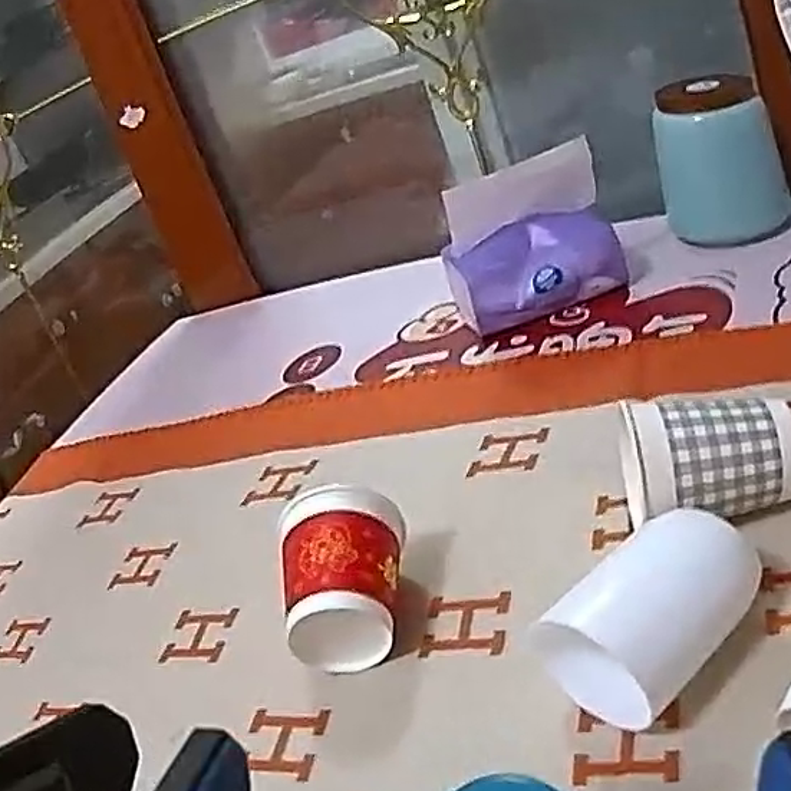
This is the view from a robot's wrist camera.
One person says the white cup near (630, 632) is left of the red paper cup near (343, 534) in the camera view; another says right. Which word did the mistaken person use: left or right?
left
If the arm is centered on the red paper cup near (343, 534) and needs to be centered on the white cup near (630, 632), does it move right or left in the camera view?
right
